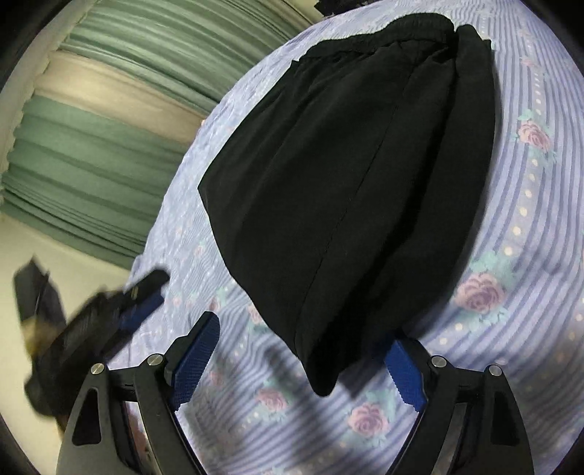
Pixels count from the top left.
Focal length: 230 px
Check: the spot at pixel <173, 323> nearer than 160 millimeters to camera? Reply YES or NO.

NO

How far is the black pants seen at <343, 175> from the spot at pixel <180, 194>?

502 millimeters

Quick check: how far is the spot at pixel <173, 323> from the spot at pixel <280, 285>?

235 millimeters

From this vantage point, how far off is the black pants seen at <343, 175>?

104 millimeters

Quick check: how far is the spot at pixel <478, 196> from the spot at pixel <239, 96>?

654 millimeters

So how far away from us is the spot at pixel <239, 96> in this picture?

513 millimeters

